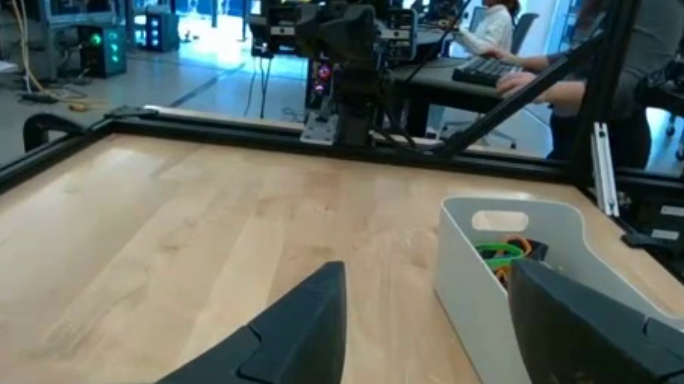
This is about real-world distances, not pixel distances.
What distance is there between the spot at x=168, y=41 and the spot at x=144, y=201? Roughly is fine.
about 183 inches
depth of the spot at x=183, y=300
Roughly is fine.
about 15 inches
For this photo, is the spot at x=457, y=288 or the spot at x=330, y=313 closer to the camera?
the spot at x=330, y=313
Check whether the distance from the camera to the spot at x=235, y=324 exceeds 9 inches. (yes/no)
yes
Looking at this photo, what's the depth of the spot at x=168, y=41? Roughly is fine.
about 186 inches
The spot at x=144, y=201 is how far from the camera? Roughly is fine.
about 21 inches
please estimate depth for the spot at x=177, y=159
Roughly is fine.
about 27 inches
